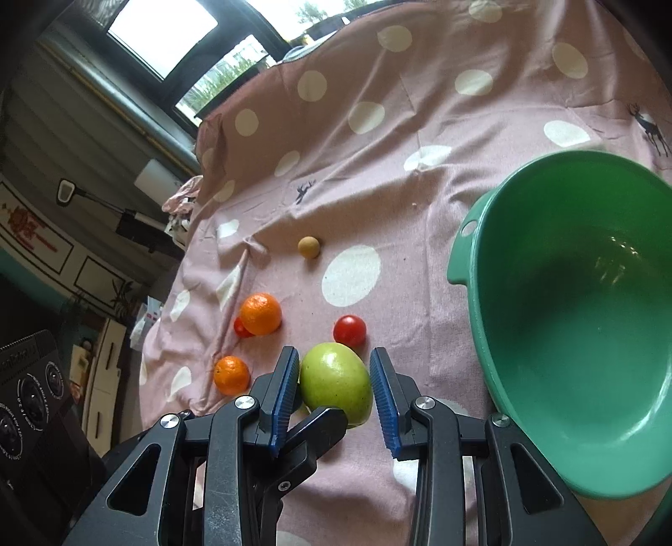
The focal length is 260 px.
proximity winner pixel (240, 263) vs pixel (209, 233): Pixel (240, 263).
more distant of pixel (510, 98) / pixel (362, 119): Pixel (362, 119).
depth at pixel (425, 298): 19.1 centimeters.
lens-to-pixel (316, 104) distance: 42.9 centimeters.
viewer distance to pixel (122, 253): 159.3 centimeters.
